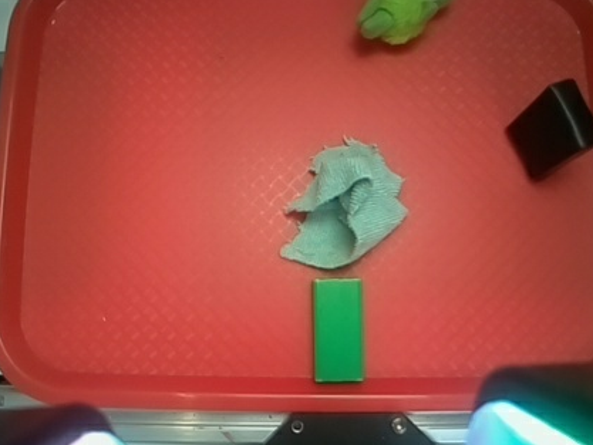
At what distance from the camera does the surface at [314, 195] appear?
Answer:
28.2cm from the camera.
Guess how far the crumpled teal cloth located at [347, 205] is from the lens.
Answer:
About 27.9cm from the camera.
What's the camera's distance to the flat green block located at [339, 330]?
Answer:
Estimated at 27.4cm.
